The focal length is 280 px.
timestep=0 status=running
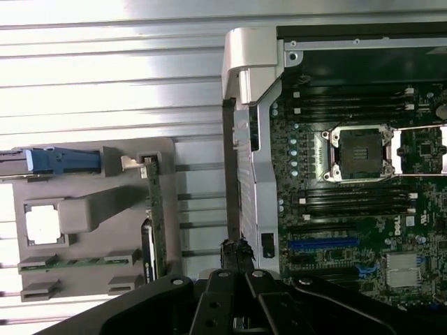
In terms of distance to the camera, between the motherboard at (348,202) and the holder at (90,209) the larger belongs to the motherboard.
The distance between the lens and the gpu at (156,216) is 12 inches.
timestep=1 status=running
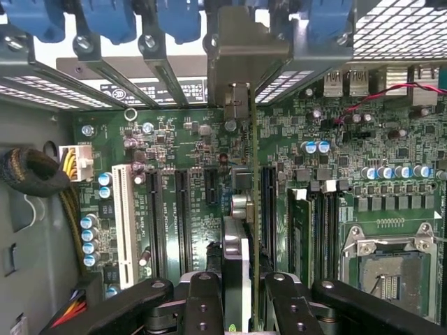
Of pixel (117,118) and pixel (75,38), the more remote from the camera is pixel (117,118).
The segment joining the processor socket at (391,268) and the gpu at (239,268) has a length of 6 inches.
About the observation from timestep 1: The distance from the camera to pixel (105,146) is 8 inches.
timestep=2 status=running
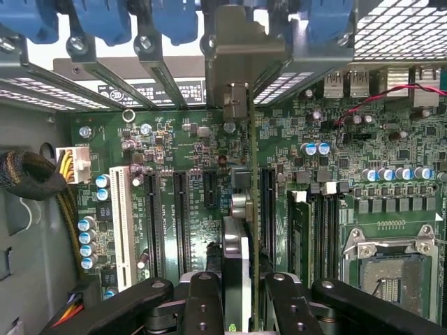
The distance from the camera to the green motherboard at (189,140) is 8 inches.
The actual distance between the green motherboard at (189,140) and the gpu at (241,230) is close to 3 inches.
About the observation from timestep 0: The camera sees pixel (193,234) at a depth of 15 inches.
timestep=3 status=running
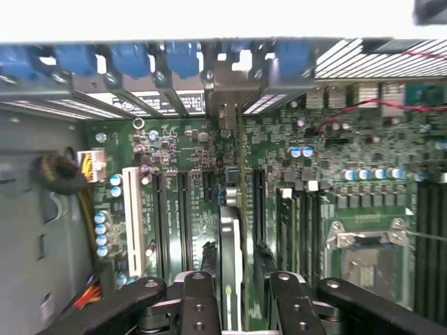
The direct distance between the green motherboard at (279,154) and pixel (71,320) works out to 7 inches.
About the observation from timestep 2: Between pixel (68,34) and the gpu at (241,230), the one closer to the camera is pixel (68,34).
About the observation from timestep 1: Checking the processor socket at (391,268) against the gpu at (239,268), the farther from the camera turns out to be the processor socket.
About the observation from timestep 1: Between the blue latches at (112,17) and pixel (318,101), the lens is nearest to the blue latches at (112,17).
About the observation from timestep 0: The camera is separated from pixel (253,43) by 8 inches.
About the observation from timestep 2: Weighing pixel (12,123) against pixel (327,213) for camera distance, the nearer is pixel (12,123).
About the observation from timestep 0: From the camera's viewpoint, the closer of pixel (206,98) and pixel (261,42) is pixel (261,42).
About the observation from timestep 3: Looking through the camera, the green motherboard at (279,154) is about 9 inches away.
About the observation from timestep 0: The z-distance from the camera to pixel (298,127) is 14 inches.
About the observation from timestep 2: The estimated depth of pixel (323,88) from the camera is 7 inches.
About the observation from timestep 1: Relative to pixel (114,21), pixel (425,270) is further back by 5 inches.
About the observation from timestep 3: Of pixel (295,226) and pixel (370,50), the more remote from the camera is pixel (295,226).
